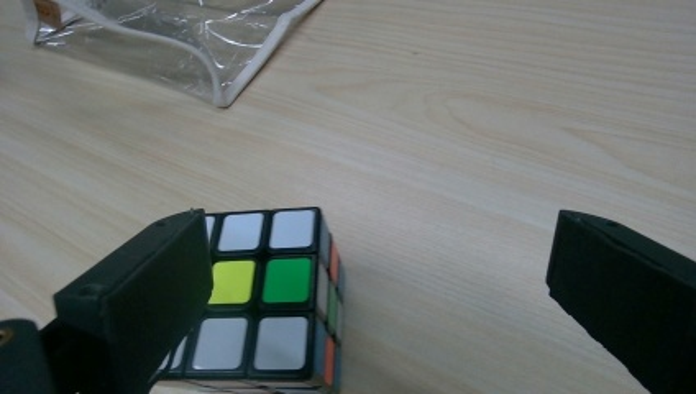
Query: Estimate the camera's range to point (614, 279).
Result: approximately 7.0 cm
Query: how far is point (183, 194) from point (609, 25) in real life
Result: approximately 30.7 cm
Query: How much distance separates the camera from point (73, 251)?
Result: approximately 20.1 cm
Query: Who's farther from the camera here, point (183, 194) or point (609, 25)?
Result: point (609, 25)
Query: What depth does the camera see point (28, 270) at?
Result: approximately 19.8 cm
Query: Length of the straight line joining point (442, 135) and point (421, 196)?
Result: approximately 4.5 cm
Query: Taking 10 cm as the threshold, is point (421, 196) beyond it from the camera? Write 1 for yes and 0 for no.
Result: 1
